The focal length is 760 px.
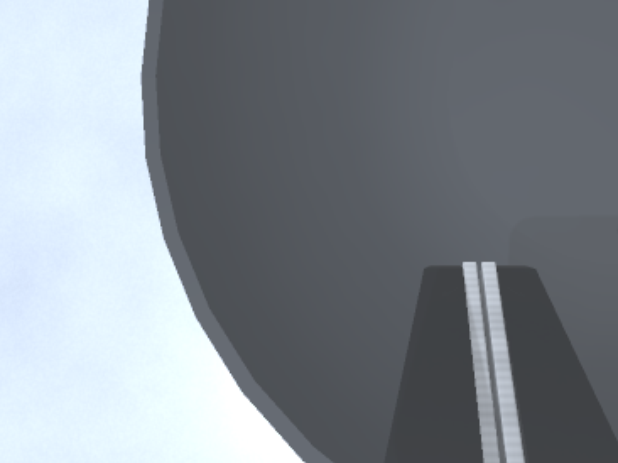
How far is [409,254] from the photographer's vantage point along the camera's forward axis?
16.1 centimetres

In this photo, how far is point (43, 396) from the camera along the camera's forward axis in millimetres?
200

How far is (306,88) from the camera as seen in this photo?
16.2 centimetres

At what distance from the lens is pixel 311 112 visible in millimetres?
162

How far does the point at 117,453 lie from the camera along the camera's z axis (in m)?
0.193

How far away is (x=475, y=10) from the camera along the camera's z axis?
0.163 m
